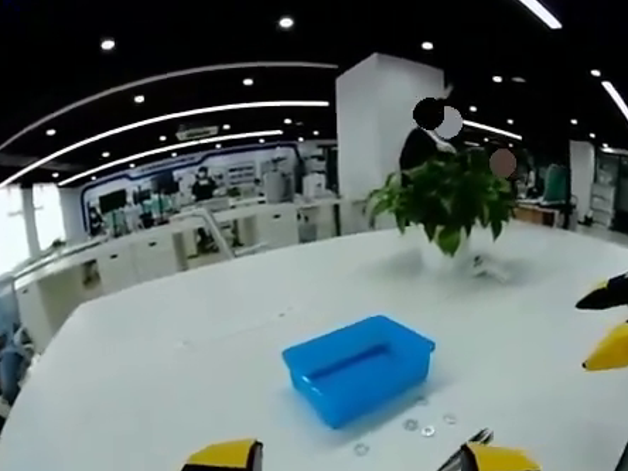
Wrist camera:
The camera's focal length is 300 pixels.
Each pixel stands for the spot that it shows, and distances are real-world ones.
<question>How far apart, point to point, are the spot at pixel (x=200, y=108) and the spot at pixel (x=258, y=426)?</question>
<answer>4.934 metres.</answer>
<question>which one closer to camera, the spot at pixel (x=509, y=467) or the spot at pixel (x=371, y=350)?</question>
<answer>The spot at pixel (x=509, y=467).</answer>
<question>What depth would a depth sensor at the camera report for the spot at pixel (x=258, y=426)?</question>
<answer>0.296 metres.</answer>
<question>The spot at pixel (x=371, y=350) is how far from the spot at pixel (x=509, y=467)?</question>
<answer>0.377 metres.</answer>
